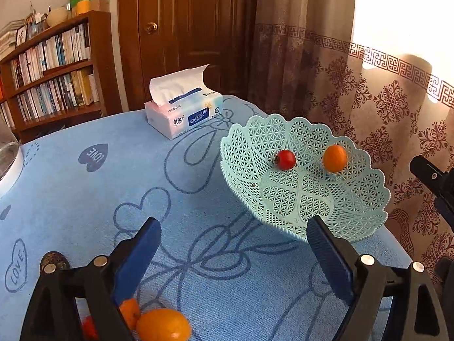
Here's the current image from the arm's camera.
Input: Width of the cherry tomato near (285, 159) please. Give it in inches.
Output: I'd put it at 1.2 inches.
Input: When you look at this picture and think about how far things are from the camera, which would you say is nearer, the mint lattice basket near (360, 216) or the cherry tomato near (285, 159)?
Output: That's the mint lattice basket.
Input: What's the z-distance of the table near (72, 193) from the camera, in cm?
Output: Around 22.1 centimeters.
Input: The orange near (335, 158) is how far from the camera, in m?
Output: 0.249 meters, roughly.
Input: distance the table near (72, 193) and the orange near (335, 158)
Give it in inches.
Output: Roughly 14.7 inches in a straight line.
